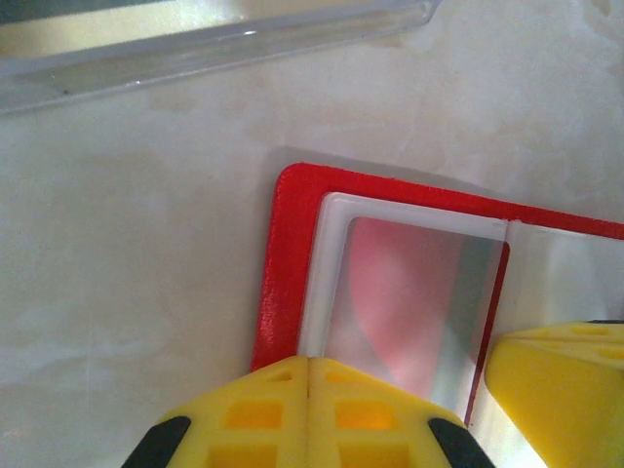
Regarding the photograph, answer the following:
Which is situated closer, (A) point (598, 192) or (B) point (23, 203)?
(B) point (23, 203)

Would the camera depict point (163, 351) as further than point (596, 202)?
No

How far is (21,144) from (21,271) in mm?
24

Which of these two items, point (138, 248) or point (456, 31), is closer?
point (138, 248)

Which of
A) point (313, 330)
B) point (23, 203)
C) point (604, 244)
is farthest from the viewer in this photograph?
point (604, 244)

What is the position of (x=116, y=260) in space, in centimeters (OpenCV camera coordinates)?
(-4.0, 0.5, 8.1)

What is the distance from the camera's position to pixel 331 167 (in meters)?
0.09

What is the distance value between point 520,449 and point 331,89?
0.13 meters

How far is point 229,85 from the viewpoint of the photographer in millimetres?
84

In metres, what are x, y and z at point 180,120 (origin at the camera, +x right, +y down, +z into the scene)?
(-0.027, -0.025, 0.082)

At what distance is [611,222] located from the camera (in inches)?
5.55

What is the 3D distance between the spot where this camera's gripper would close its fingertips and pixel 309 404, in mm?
26

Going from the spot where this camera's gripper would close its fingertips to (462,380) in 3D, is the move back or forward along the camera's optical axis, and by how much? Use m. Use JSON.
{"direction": "forward", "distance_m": 0.022}

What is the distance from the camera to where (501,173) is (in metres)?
0.12

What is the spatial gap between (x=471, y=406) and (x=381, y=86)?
0.10 metres

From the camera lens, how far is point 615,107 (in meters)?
0.14

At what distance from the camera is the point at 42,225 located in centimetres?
7.5

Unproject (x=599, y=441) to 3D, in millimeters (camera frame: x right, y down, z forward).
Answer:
(62, 43, 80)

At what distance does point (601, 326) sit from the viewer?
11.7cm

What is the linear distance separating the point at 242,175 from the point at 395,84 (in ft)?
0.16

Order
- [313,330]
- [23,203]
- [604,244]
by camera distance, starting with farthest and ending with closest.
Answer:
[604,244]
[313,330]
[23,203]

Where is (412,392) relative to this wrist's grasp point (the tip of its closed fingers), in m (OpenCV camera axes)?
(0.030, 0.010, 0.016)

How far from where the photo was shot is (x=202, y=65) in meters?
0.08

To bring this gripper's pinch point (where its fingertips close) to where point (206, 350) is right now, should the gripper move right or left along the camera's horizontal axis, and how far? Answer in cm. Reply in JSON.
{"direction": "left", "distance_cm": 2.4}

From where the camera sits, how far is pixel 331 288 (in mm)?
97

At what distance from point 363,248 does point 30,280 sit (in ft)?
0.24

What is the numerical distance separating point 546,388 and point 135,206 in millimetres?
104
